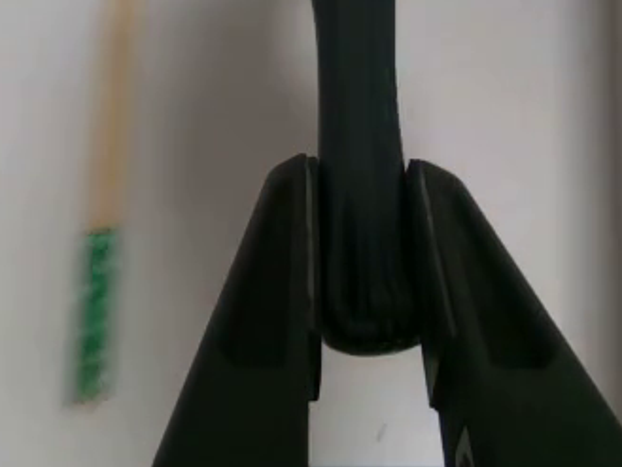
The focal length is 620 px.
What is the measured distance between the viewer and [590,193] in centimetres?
28.0

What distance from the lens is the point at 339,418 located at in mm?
252

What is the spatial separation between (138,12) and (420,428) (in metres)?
0.223

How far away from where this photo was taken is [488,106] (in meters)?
0.285

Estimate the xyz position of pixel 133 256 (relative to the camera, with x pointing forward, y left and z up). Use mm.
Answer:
(262, 75, -9)

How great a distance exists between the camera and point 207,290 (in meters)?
0.261

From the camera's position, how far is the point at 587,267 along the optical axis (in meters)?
0.274

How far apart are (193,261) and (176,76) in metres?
0.086

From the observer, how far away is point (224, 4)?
0.947 feet

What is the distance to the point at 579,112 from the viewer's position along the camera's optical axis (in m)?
0.287

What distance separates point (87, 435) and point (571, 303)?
0.208 m

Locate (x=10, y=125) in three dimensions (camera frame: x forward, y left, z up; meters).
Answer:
(0.268, 0.131, 0.047)

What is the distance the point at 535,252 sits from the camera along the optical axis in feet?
0.894

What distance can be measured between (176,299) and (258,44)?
123 mm
